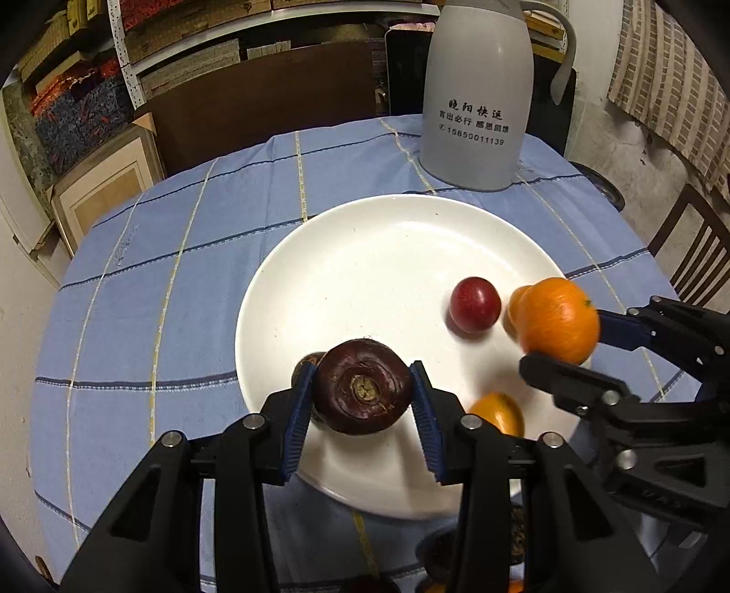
Looking at this photo, what's the depth of the point at [312, 317], in centimeters? No need to be exact. Digits only.
=> 21
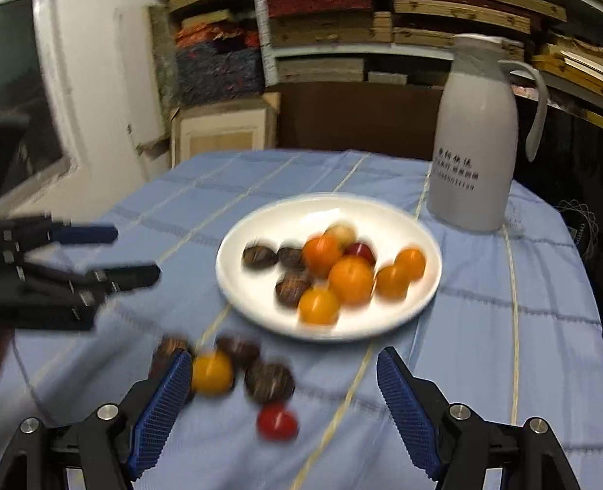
Looking at this photo, what's the depth of the point at [223, 147], in centimeters? No need to be exact. Digits only.
=> 139
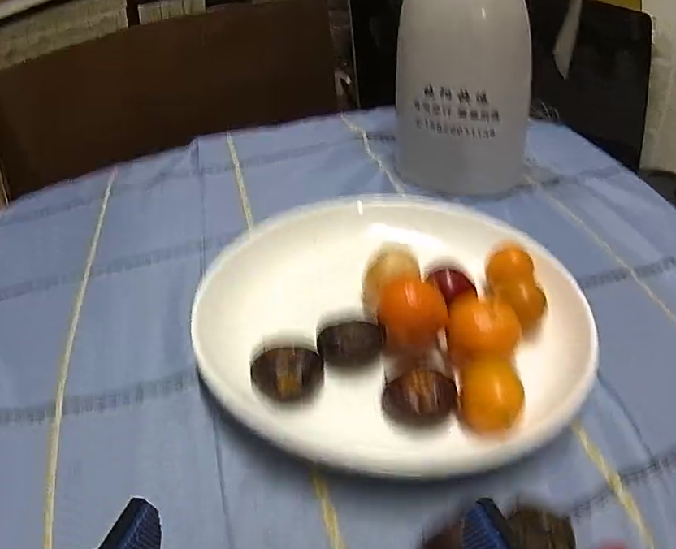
Looking at this photo, what's the depth of the point at [402, 539], in centimeters? No need to be exact. Digits only.
=> 22
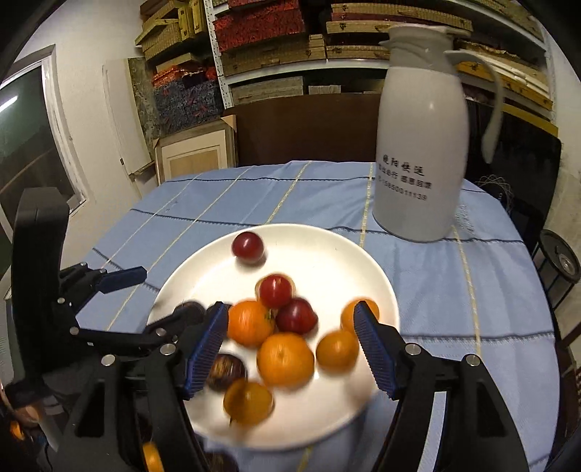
Looking at this photo, what's the depth of the point at [285, 239], in centimeters? No need to be exact. Digits only.
=> 29
